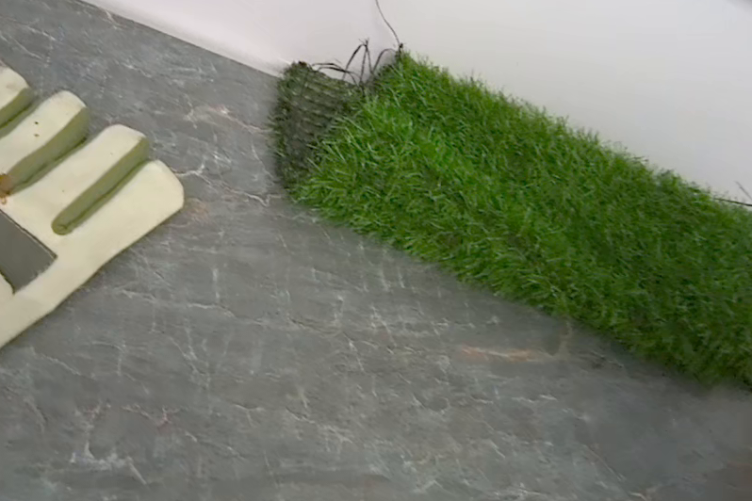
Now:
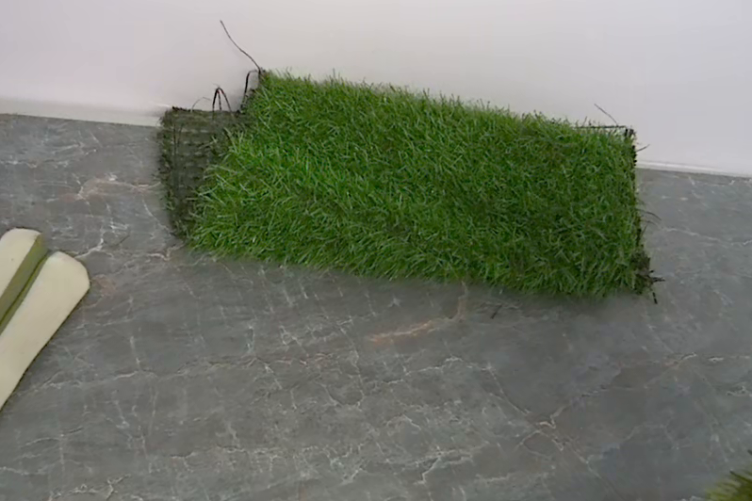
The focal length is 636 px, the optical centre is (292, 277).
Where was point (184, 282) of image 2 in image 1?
[279, 232]
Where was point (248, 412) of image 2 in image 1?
[324, 384]
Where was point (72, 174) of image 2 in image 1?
[184, 95]
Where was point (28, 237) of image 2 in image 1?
[132, 136]
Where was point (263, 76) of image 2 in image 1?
[400, 55]
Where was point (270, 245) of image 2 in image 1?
[381, 219]
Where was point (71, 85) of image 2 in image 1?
[201, 12]
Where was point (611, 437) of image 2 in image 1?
out of view
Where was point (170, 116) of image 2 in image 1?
[295, 68]
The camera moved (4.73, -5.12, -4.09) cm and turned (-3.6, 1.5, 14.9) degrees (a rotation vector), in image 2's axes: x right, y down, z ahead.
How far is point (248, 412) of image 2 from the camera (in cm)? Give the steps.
In image 1: (324, 384)
Lens distortion: small, but non-square pixels can throw off triangulation
Depth ≈ 39.8 cm
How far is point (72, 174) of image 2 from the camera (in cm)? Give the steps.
In image 1: (184, 95)
Lens distortion: small, but non-square pixels can throw off triangulation
Depth ≈ 48.6 cm
